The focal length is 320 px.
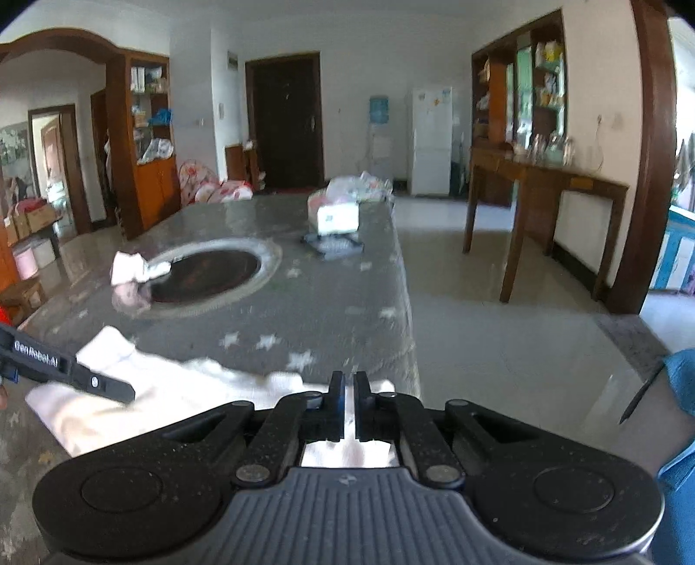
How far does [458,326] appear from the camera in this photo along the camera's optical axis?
1493 mm

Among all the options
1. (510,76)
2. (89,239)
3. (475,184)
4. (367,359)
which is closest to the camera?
(367,359)

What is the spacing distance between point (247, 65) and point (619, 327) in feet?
16.257

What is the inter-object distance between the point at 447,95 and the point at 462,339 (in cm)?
321.4

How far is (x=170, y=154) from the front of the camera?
311.2cm

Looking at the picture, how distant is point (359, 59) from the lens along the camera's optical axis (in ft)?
11.061

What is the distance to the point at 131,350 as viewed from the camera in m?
0.313

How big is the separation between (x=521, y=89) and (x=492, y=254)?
231.4 cm

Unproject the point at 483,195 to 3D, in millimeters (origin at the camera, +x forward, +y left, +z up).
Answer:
(3491, -1632, 1255)

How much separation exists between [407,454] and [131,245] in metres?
0.871

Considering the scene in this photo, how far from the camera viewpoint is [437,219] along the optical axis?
2.990 m

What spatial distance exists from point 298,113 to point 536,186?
360.3 cm

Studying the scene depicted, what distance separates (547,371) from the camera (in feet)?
3.835

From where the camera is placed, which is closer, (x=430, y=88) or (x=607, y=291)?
(x=607, y=291)

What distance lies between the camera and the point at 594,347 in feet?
4.137

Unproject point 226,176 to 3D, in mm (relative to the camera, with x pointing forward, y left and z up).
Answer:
(3567, 1485, 1519)

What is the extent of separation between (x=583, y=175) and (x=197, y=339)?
5.890ft

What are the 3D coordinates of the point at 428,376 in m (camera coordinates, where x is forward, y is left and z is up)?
(1.216, -0.319, -0.298)

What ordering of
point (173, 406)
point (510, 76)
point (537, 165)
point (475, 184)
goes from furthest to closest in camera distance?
point (510, 76) > point (475, 184) > point (537, 165) > point (173, 406)

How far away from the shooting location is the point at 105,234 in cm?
333.2

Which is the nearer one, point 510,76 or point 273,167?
point 510,76

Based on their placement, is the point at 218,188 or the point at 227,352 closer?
the point at 227,352

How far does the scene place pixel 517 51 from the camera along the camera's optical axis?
2442 millimetres
